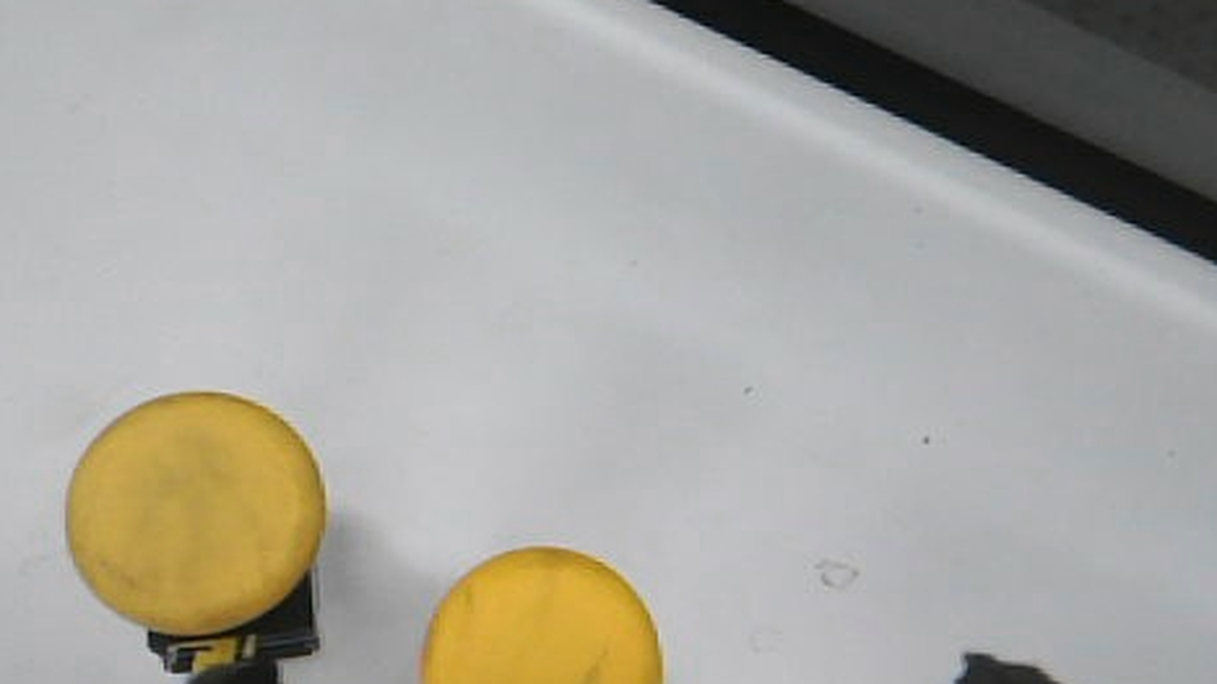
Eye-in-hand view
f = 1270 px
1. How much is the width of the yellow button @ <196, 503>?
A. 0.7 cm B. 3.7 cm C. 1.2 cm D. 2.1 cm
B
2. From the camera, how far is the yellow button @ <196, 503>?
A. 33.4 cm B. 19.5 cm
B
